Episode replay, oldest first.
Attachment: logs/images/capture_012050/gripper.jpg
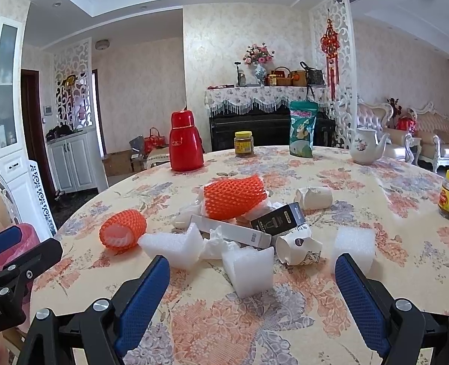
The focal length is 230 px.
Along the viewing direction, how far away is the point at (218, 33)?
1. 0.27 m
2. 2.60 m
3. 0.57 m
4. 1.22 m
2
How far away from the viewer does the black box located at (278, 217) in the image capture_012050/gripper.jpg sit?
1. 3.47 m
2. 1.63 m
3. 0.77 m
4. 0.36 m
4
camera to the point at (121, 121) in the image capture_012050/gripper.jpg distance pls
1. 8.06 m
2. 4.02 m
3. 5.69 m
2
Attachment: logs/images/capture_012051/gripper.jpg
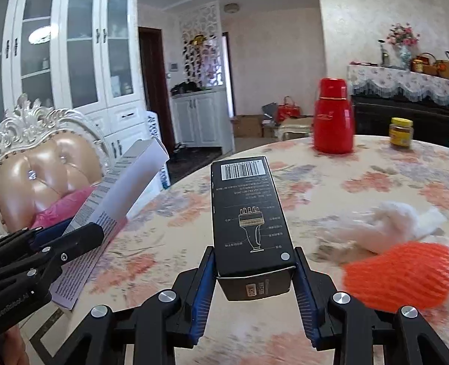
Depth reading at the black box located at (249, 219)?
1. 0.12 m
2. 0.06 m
1
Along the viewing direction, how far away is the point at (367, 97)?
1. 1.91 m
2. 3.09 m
1
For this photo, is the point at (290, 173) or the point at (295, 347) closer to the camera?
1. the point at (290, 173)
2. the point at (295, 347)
2
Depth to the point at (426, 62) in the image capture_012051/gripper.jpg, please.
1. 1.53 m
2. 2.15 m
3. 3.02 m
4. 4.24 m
1
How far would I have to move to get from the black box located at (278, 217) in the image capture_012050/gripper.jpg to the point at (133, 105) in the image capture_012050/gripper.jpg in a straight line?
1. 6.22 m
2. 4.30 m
2
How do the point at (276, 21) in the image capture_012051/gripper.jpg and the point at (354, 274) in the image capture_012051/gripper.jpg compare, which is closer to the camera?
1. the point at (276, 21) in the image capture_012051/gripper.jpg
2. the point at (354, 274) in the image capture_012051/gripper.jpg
2
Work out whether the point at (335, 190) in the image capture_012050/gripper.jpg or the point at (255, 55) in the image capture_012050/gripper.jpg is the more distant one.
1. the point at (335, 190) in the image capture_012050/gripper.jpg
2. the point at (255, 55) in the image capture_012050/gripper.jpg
2
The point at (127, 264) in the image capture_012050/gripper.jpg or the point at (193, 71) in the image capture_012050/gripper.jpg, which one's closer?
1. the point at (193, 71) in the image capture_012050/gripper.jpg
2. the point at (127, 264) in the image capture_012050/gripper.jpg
2
